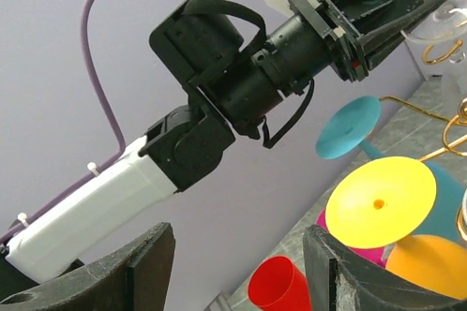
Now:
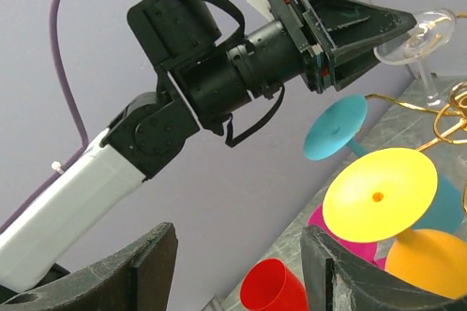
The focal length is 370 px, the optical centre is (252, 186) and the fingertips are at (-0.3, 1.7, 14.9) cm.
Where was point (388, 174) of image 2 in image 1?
[390, 183]
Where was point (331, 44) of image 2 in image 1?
[356, 33]
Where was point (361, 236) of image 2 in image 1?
[361, 242]
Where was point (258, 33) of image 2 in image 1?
[279, 30]
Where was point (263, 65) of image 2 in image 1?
[288, 61]
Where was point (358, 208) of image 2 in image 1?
[359, 214]
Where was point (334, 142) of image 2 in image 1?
[346, 142]
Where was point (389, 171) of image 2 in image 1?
[391, 180]
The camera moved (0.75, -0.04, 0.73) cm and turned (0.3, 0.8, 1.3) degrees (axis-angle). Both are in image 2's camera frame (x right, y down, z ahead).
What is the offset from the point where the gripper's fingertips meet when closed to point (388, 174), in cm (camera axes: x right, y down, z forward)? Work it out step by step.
Same point in image 1: (390, 183)
Lens distortion: small
Corrected for the turn = (390, 183) rotated by (-0.3, -0.8, -1.3) degrees = (384, 182)
Shift in y = 182 - 174 = 8 px, too small to triangulate
Estimated depth ≈ 24.0 cm
Right of the camera = (x - centre x) * depth / focal length = (388 - 252) * 24.0 / 370 = 8.8 cm
Down from the camera = (y - centre y) * depth / focal length = (174 - 186) * 24.0 / 370 = -0.8 cm
From the fingertips = (right, down, depth) - fingertips = (8.8, -0.8, 24.0) - (-0.3, 1.7, 14.9) = (9.1, -2.5, 9.1) cm
If I closed now, would that point be between the fingertips? no
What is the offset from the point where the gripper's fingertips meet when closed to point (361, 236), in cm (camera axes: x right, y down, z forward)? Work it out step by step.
Same point in image 1: (361, 242)
Lens distortion: small
Corrected for the turn = (361, 242) rotated by (-0.3, -0.8, -1.3) degrees = (357, 241)
Shift in y = 241 - 236 = 5 px, too small to triangulate
Estimated depth ≈ 22.1 cm
Right of the camera = (x - centre x) * depth / focal length = (361 - 252) * 22.1 / 370 = 6.5 cm
Down from the camera = (y - centre y) * depth / focal length = (236 - 186) * 22.1 / 370 = 3.0 cm
From the fingertips = (right, down, depth) - fingertips = (6.5, 3.0, 22.1) - (-0.3, 1.7, 14.9) = (6.8, 1.3, 7.2) cm
If I closed now, would that point be between the fingertips? no
